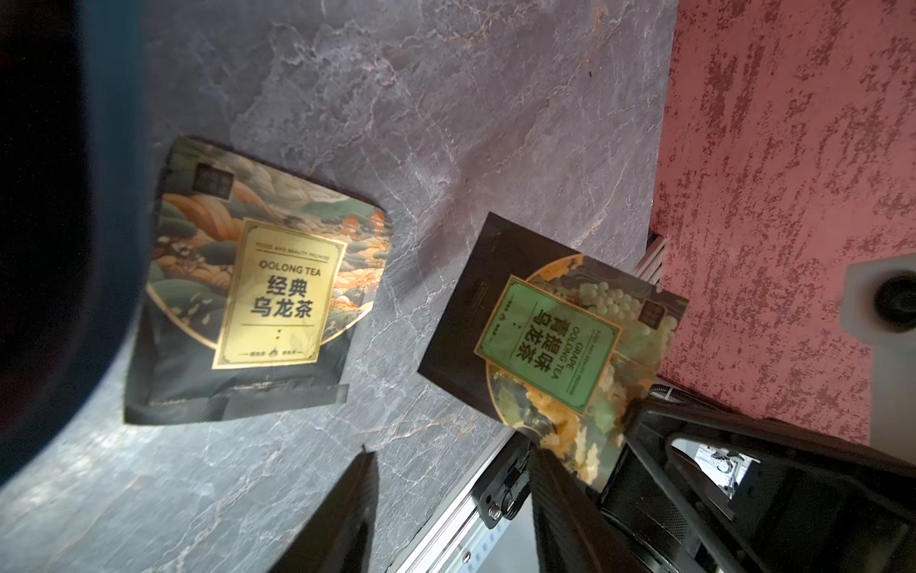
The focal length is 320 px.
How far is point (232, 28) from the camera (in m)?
0.096
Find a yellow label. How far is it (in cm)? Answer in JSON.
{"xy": [258, 297], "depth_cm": 11.7}
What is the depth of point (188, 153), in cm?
9.6
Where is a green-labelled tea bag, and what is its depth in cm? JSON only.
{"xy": [550, 337], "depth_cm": 13.2}
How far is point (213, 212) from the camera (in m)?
0.102
